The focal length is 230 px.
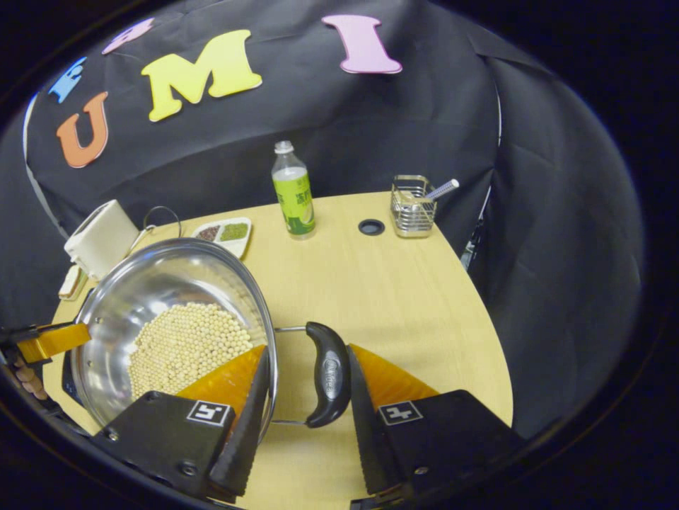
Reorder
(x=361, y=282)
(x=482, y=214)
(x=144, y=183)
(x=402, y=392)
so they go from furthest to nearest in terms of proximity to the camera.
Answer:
(x=482, y=214) → (x=144, y=183) → (x=361, y=282) → (x=402, y=392)

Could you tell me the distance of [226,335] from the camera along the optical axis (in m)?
0.187

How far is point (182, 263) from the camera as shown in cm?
19.9

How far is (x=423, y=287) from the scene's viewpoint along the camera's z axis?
14.09 inches

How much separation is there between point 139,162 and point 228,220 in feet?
1.488

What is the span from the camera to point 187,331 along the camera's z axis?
0.620 feet

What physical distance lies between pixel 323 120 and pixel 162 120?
1.646 ft

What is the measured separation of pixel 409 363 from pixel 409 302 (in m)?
0.109

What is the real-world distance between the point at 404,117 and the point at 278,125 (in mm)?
374

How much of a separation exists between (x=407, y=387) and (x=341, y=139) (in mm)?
678

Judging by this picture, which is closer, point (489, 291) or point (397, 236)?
point (397, 236)

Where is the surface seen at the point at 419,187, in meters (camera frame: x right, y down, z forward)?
(0.175, -0.163, 0.450)

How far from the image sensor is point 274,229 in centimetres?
50.3

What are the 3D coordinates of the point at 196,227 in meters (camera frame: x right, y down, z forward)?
(-0.387, -0.091, 0.533)

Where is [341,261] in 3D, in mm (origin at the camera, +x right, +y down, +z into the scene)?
(5, 14, 415)

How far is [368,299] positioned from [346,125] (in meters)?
0.544

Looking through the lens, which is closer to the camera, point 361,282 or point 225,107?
point 361,282

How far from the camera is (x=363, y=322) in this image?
1.041 feet

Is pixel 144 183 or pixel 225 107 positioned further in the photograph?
pixel 144 183

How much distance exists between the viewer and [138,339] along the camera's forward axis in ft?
0.563

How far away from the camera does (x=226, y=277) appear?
0.190 meters

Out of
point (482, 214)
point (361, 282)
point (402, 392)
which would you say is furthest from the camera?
point (482, 214)

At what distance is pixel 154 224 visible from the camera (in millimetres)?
646
